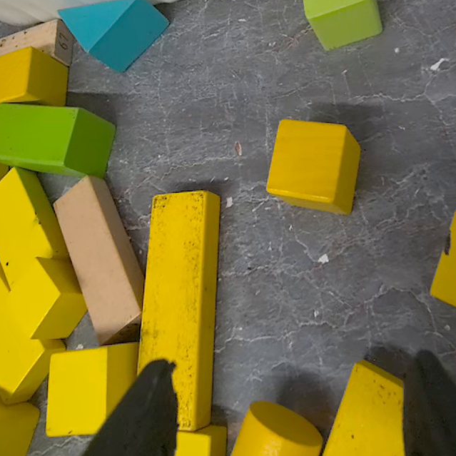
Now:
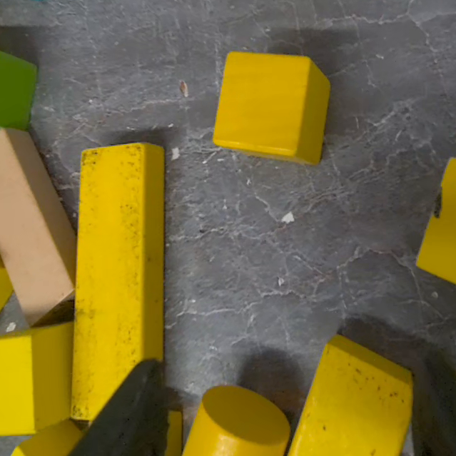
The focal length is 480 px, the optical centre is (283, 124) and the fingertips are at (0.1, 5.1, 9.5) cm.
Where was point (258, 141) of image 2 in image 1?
[304, 191]
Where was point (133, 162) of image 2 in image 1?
[196, 206]
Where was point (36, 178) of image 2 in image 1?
[112, 218]
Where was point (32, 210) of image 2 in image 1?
[108, 245]
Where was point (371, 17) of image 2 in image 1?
[394, 96]
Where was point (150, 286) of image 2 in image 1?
[206, 312]
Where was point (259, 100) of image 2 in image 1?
[306, 158]
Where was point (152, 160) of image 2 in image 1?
[211, 206]
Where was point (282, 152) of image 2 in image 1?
[323, 200]
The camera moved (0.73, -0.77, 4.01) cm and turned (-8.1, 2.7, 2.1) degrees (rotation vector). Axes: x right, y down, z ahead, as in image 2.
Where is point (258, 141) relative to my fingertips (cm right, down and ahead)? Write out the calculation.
In image 1: (304, 191)
Lens distortion: small
With the camera's turn undone = (304, 191) rotated by (8.1, -2.7, -2.1) degrees = (282, 122)
Parallax in x = 282 - 258 = 24 px
Pixels from centre = 282 - 283 = -1 px
Depth = (focal length × move right - pixels from centre × move ahead) / parallax = (480 × 0.73 - (-1) × 4.01) / 24 = (350.4 - (-4.01)) / 24 = 354.41 / 24 = 14.8 cm
Right of the camera = (x - centre x) × depth / focal length = (258 - 283) × 14.8 / 480 = -0.8 cm
Down from the camera = (y - centre y) × depth / focal length = (141 - 124) × 14.8 / 480 = 0.5 cm
Offset = (right, down, depth) - fingertips = (-0.8, 0.5, 14.8) - (0.1, 5.1, 9.5) = (-0.9, -4.6, 5.3) cm
Would closing now pinch that exact spot? no
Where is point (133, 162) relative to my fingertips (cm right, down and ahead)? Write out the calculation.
In image 1: (196, 206)
Lens distortion: small
With the camera's turn undone = (196, 206) rotated by (8.1, -2.7, -2.1) degrees = (176, 141)
Parallax in x = 176 - 133 = 43 px
Pixels from centre = 176 - 283 = -107 px
Depth = (focal length × move right - pixels from centre × move ahead) / parallax = (480 × 0.73 - (-107) × 4.01) / 43 = (350.4 - (-429.07)) / 43 = 779.47 / 43 = 18.1 cm
Right of the camera = (x - centre x) × depth / focal length = (133 - 283) × 18.1 / 480 = -5.7 cm
Down from the camera = (y - centre y) × depth / focal length = (162 - 124) × 18.1 / 480 = 1.4 cm
Offset = (right, down, depth) - fingertips = (-5.7, 1.4, 18.1) - (0.1, 5.1, 9.5) = (-5.8, -3.7, 8.6) cm
Would closing now pinch that exact spot? no
